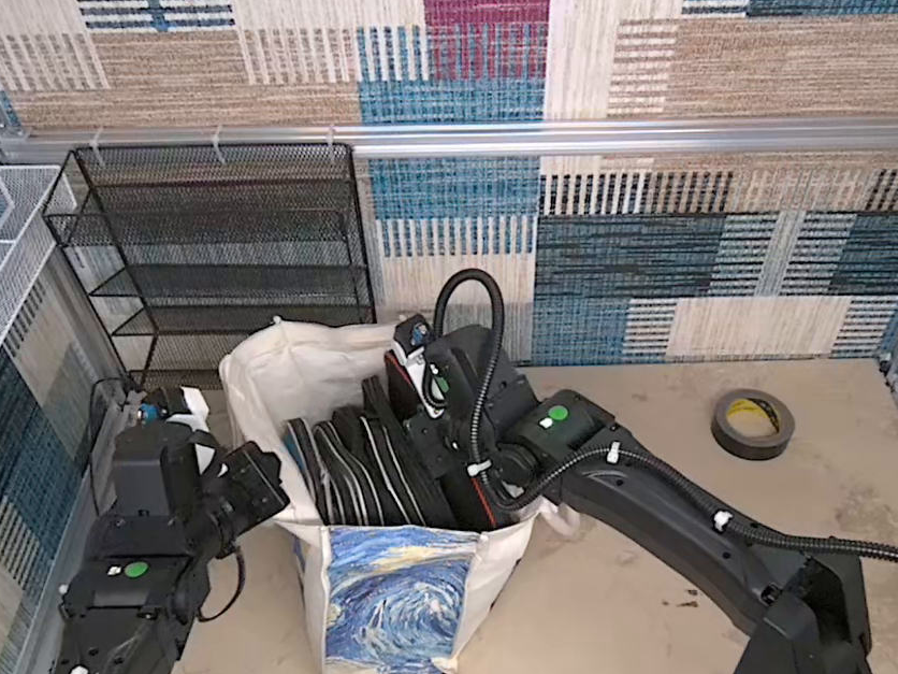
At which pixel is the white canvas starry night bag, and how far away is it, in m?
(387, 610), 0.816 m
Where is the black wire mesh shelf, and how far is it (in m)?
(186, 252), 1.102 m
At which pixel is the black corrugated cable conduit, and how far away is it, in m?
(443, 313), 0.744 m
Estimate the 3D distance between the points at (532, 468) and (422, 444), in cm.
18.3
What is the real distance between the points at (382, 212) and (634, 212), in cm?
32.9
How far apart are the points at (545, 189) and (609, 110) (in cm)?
13.0
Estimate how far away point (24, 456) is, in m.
1.020
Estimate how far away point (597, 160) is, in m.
1.011
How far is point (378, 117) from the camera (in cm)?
95.4
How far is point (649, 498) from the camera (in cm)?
59.6
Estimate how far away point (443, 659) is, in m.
0.921
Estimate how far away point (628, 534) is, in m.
0.620
